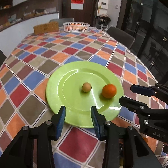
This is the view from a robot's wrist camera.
Operator: Estimate depth: the green plate at 74,103. Report lengths in cm.
Robot: Roughly 19.5cm.
Operator: Give me the depth of the wicker box at 46,28. Report lengths in cm.
Robot: Roughly 56.8cm.
Operator: Is the white basket at 76,26 further away from the camera than the surface at 119,124?
Robot: Yes.
Operator: Quick one: the surface at 50,52 nearer the lens than the surface at 94,95?
Robot: No.
Operator: What is the depth value of the orange at 109,91? Report lengths in cm.
Robot: Roughly 19.4cm.
Operator: If you measured from the camera, would the surface at 23,39 or the small tan round fruit at 86,87 be closer?
Robot: The small tan round fruit at 86,87.
Operator: How far are the small tan round fruit at 86,87 and the wicker box at 46,28 from each other? Report lengths in cm.
Robot: Roughly 76.0cm.
